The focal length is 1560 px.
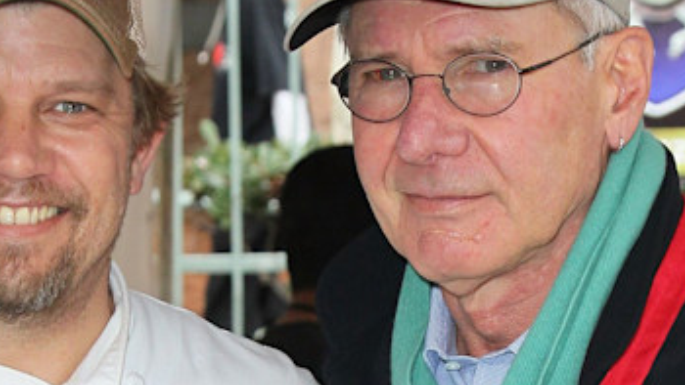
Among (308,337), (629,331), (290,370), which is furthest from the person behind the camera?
(308,337)

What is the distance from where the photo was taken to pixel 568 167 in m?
2.18

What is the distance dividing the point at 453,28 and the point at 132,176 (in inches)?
23.3

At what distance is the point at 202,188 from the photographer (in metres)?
5.52

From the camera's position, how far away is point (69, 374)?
233cm

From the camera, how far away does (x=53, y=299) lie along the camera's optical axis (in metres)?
2.25

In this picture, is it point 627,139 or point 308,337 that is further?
point 308,337

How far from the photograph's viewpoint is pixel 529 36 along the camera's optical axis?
2146mm

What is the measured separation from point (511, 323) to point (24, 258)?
71 centimetres

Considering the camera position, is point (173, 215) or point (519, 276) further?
point (173, 215)

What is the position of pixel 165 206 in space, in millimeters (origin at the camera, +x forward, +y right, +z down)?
(3956, -452, 35)

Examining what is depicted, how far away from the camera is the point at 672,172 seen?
2247 mm

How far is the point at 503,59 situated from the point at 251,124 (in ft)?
10.7

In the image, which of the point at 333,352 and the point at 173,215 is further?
the point at 173,215

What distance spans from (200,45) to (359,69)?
4364mm

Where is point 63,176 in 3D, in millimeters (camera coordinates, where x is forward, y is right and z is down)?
(2259, -407, -23)

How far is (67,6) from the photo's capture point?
2.25 m

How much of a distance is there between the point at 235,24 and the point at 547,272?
2.53 metres

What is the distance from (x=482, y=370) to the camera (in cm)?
233

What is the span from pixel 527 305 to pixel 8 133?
79 cm

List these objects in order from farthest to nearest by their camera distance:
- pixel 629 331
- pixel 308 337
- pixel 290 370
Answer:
pixel 308 337, pixel 290 370, pixel 629 331

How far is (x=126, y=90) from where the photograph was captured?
238cm

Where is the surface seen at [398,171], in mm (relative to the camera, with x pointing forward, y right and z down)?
(2233, 80, -31)
